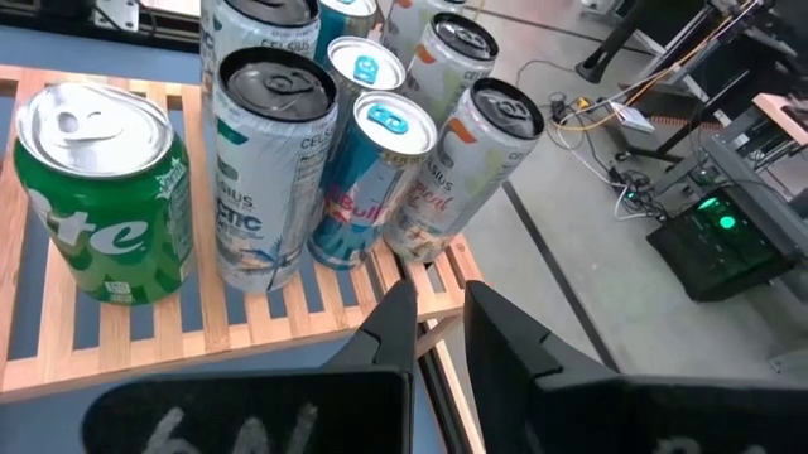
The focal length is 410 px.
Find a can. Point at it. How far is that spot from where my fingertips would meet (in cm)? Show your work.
Where the fingertips would meet: at (449, 298), depth ≈ 10.9 cm
Can: at (102, 168), depth ≈ 16.5 cm
Forward = object depth − fingertip depth = 16.5 − 10.9 = 5.6 cm
Right of the fingertips ≈ -13.6 cm
Down from the fingertips ≈ -4.3 cm
Distance = √(forward² + right² + down²) = √(5.6² + (-13.6)² + (-4.3)²) = 15.3 cm
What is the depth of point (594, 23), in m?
4.697
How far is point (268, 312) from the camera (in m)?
0.282
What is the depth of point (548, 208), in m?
2.254
